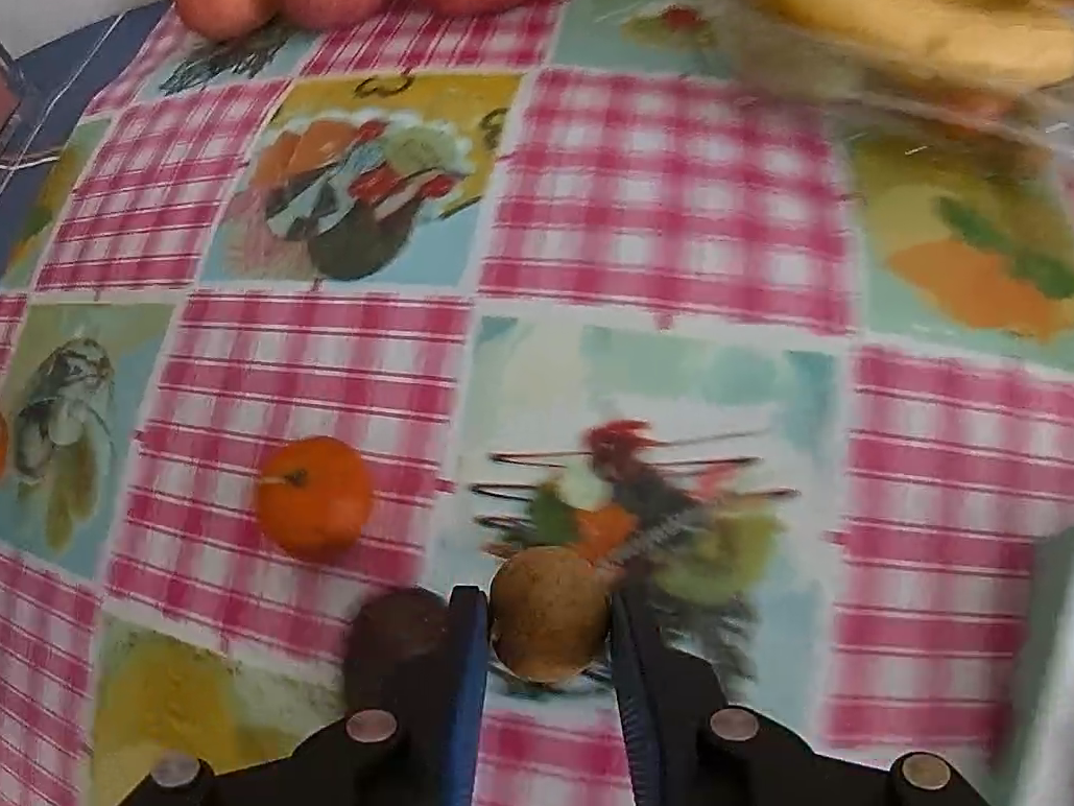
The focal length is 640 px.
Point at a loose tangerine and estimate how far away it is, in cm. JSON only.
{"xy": [313, 497], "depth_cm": 16.9}
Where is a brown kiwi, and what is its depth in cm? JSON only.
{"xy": [551, 612], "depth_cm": 11.7}
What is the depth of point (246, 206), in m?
0.237
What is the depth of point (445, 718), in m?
0.083
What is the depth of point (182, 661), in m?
0.185
